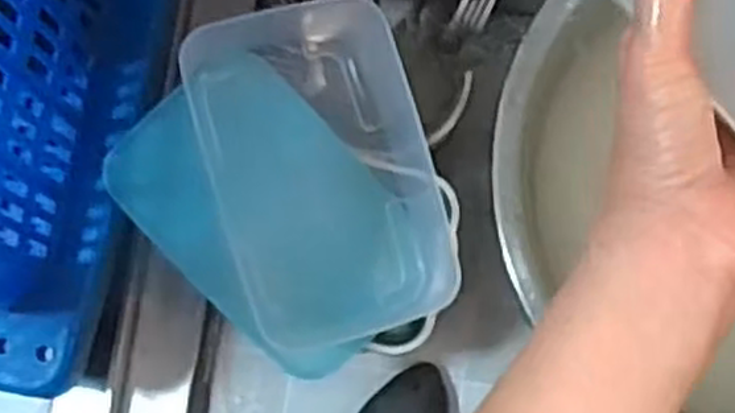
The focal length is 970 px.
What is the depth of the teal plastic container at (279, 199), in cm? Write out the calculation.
Edge pixels: (171, 91), (401, 323)
Real size ≈ 23.5 cm
Size in the image = √((401 - 171)² + (323 - 91)²) = 327 px
Distance from the camera = focal length · real size / size in the image = 970 · 23.5 / 327 = 69.7 cm
